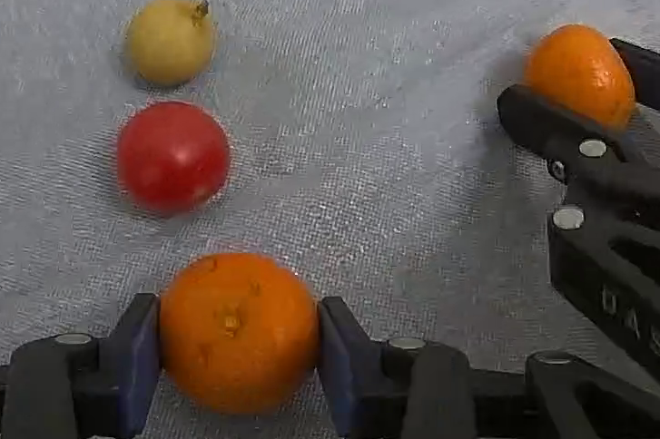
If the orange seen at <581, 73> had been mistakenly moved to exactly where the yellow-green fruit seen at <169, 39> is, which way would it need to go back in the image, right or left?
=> Right.
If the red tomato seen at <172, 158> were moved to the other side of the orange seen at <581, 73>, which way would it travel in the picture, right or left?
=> Right.
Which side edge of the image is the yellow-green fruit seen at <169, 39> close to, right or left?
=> Left.
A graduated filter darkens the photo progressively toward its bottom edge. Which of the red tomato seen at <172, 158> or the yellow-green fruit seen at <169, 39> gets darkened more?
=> The red tomato.
